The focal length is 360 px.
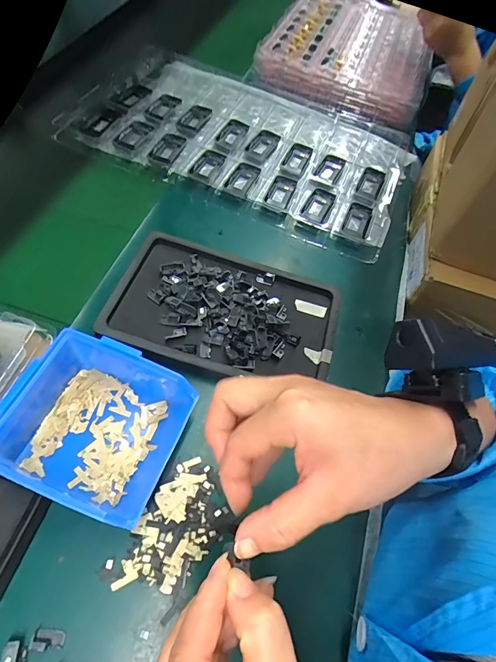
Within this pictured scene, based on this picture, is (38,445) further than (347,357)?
No

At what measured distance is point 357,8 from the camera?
601 millimetres

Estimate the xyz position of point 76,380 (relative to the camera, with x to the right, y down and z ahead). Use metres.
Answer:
(-0.169, 0.048, 0.359)

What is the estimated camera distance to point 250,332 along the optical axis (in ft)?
1.271

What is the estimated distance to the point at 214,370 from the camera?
372mm

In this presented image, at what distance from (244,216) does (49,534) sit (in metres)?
0.420

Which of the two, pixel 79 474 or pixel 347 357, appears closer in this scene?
pixel 79 474

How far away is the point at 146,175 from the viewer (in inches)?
20.56

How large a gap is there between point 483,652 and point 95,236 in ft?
1.646

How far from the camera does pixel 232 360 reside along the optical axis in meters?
0.382

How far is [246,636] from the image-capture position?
152 mm

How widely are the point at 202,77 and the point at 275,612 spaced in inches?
29.48

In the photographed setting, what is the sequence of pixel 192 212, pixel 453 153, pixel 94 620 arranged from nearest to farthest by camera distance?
1. pixel 94 620
2. pixel 192 212
3. pixel 453 153

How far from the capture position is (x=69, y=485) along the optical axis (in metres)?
0.317

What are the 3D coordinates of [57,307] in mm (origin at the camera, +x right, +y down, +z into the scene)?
(-237, -29, 456)

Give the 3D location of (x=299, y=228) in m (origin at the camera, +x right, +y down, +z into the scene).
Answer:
(0.071, -0.143, 0.509)

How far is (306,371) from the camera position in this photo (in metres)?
0.400

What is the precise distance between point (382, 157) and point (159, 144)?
0.374 metres

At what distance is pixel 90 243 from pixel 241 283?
20.5 cm

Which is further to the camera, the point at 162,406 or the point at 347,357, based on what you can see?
the point at 347,357

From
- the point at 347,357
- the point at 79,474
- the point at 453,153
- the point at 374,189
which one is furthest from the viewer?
the point at 453,153

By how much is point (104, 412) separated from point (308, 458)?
23.9cm

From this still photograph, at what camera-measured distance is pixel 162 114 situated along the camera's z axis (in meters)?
0.593
